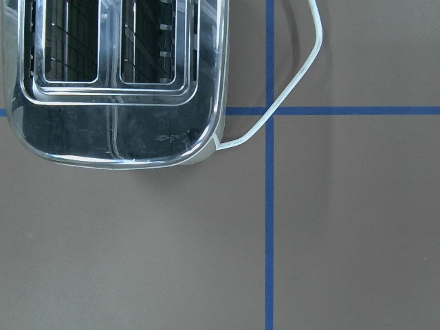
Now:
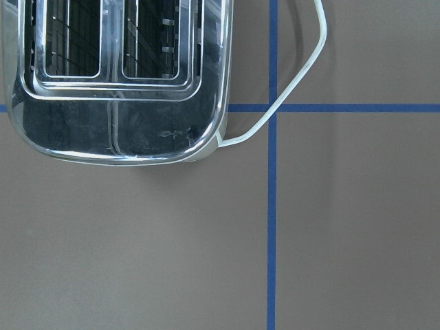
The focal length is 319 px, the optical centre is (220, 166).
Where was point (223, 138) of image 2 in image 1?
[221, 141]
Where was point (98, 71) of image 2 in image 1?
[96, 77]
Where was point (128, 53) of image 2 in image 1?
[125, 59]
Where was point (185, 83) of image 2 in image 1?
[181, 88]
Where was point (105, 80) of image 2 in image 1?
[103, 85]
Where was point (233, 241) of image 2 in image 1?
[231, 243]
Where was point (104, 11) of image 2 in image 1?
[104, 15]
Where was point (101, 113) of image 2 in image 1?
[99, 118]
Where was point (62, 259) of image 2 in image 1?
[61, 262]
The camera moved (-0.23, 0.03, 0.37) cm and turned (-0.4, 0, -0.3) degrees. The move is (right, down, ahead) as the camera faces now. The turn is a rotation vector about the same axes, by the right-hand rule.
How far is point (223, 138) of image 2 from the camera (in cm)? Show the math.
In image 1: (221, 141)
Lens distortion: small
Without the rotation = (221, 141) rotated by (0.4, 0, 0.3) degrees = (221, 139)
Shift in x = 221 - 223 = -2 px, too small to triangulate
Estimated depth ≈ 39.1 cm
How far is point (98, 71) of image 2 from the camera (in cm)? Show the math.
In image 1: (96, 77)
Lens distortion: small
Without the rotation = (96, 77) rotated by (0.4, 0, 0.3) degrees = (96, 74)
Shift in y = 74 - 71 = 3 px, too small to triangulate
Estimated depth ≈ 21.1 cm
